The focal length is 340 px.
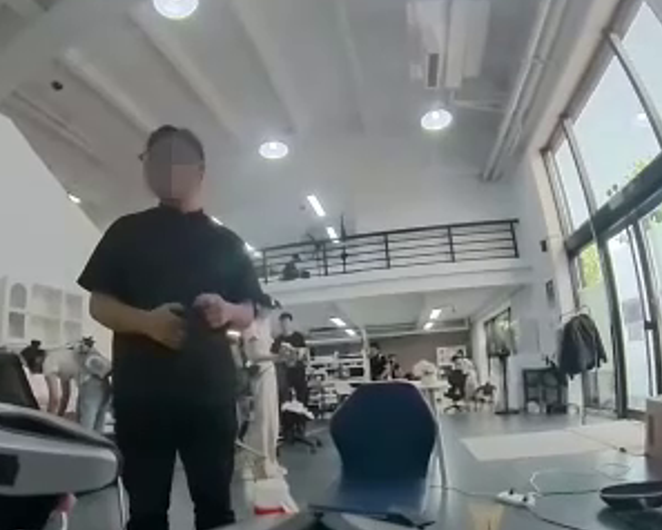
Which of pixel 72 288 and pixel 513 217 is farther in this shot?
pixel 513 217

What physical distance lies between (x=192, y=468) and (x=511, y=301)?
7.540 m

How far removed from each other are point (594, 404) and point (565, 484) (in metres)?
3.287

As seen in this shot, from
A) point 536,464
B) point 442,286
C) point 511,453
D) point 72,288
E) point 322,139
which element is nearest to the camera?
point 536,464

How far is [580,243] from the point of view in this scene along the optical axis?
4.575 m

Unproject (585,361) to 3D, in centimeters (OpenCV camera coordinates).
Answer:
(336.3, 110.3, 370.8)

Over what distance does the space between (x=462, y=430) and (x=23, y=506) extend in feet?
16.052

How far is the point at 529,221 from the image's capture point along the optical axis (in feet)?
19.442

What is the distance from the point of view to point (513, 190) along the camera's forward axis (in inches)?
259.66

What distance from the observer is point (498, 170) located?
670.9 cm

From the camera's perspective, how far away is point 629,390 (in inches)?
127.92

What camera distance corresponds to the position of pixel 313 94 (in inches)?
246.37

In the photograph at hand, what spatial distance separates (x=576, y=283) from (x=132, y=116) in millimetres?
8367

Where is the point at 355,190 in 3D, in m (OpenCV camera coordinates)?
(0.521, -1.604, 7.337)

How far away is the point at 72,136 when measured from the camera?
6.075 meters

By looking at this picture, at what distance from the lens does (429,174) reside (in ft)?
23.606

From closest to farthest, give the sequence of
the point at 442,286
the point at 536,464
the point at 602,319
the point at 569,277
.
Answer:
the point at 536,464, the point at 602,319, the point at 569,277, the point at 442,286

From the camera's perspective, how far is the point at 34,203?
122.19 inches

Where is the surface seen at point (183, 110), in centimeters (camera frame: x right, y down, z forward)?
(-281.2, -314.3, 630.6)

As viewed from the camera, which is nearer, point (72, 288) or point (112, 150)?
point (72, 288)

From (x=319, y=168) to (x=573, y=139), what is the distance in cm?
476.7

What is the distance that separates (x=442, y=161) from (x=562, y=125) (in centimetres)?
275.3

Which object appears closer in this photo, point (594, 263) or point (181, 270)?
point (181, 270)
